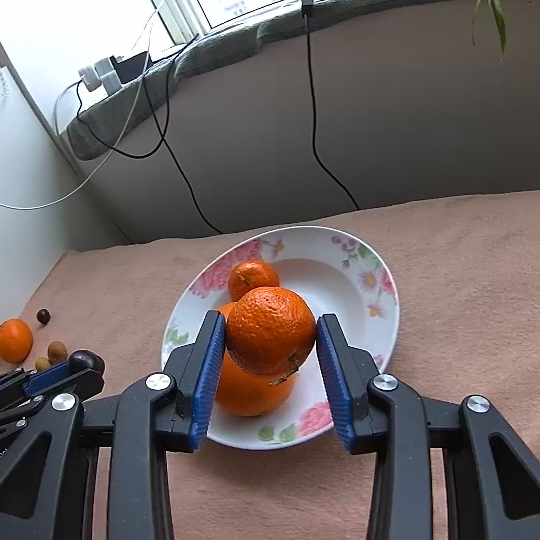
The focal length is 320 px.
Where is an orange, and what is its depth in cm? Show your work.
Location: (249, 274)
Edge pixels: (227, 285), (274, 269)
Span in pixels = sqrt((274 - 227)^2 + (285 - 269)^2) = 50 px
Physical span: about 3.8 cm
Distance = focal length * physical span / span in pixels = 320 * 3.8 / 50 = 24.3 cm
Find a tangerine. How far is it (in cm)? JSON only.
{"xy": [269, 328], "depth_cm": 10.8}
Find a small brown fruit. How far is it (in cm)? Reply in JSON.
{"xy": [56, 352], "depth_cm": 31.0}
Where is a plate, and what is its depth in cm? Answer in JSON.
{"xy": [330, 267], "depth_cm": 24.5}
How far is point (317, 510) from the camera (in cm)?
13.3
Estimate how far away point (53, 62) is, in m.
0.490
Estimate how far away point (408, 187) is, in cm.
41.4
